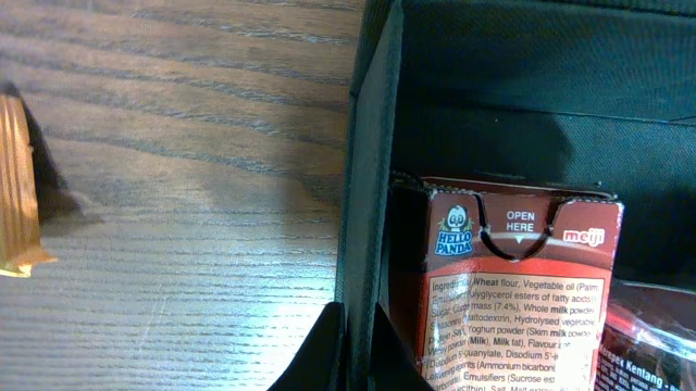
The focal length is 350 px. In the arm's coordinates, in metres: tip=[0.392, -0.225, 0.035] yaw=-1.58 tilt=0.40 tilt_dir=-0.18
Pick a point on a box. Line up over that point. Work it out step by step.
Box: at (498, 282)
Where the gripper would land: (340, 278)
Offset right in the image ≈ 0.042 m
Offset up in the image ≈ 0.010 m
Image right, in the arm's axes = (cos(yaw), sin(yaw)) = (cos(-1.58), sin(-1.58)) = (-0.009, -1.000)
Image up, in the arm's axes = (-sin(yaw), cos(yaw)) = (1.000, -0.009)
Move = offset right × image right + offset up × image up = 0.042 × (-0.009, -1.000) + 0.010 × (1.000, -0.009) = (0.010, -0.042) m
Target = tip + move = (0.392, -0.225) + (0.010, -0.042) = (0.402, -0.267) m
Distance to move = √(0.010² + (-0.042)²) = 0.043 m
Lined up before moving (within 0.02 m)? 0.043 ≥ 0.02, so no
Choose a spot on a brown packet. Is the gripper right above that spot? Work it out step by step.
Brown packet: at (23, 253)
Where the gripper would land: (340, 278)
Offset right in the image ≈ -0.103 m
Offset up in the image ≈ 0.013 m
Image right, in the arm's axes = (cos(yaw), sin(yaw)) = (cos(-1.58), sin(-1.58)) = (-0.009, -1.000)
Image up, in the arm's axes = (-sin(yaw), cos(yaw)) = (1.000, -0.009)
Move = offset right × image right + offset up × image up = -0.103 × (-0.009, -1.000) + 0.013 × (1.000, -0.009) = (0.014, 0.103) m
Target = tip + move = (0.392, -0.225) + (0.014, 0.103) = (0.406, -0.122) m
Distance to move = √(0.014² + 0.103²) = 0.104 m
Lined up (within 0.02 m)? 0.104 ≥ 0.02, so no
